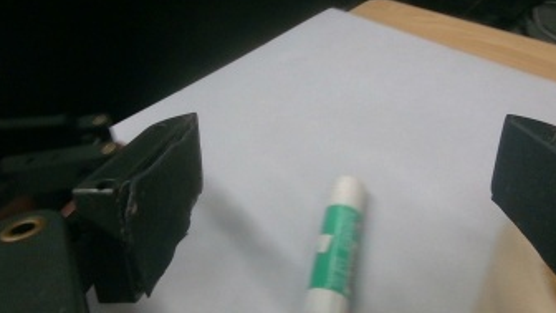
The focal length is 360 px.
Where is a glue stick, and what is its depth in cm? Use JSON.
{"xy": [336, 245], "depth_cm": 22.1}
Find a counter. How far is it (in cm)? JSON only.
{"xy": [358, 96], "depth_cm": 36.6}
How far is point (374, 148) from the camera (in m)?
0.310
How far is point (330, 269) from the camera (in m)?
0.210
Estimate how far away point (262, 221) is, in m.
0.272
